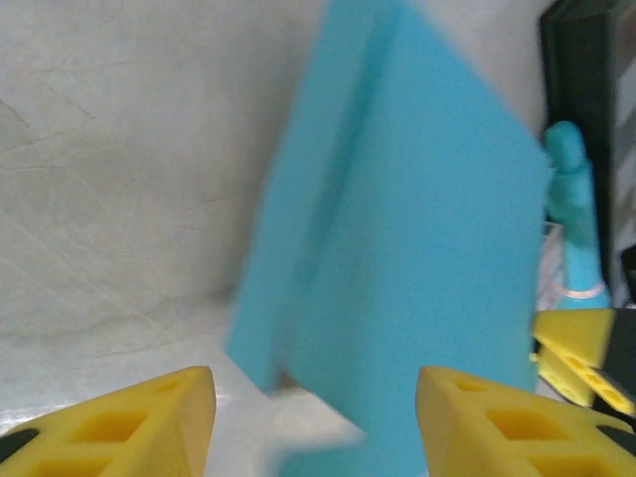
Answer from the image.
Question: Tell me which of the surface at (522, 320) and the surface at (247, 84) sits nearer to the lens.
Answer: surface at (247, 84)

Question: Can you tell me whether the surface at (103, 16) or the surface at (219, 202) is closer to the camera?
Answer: surface at (103, 16)

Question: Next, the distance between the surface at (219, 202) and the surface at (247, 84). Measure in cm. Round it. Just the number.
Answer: 5

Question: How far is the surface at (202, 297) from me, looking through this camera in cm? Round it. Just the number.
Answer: 16

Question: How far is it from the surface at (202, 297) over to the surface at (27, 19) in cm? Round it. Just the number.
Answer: 10

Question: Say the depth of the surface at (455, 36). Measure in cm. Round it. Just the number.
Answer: 21

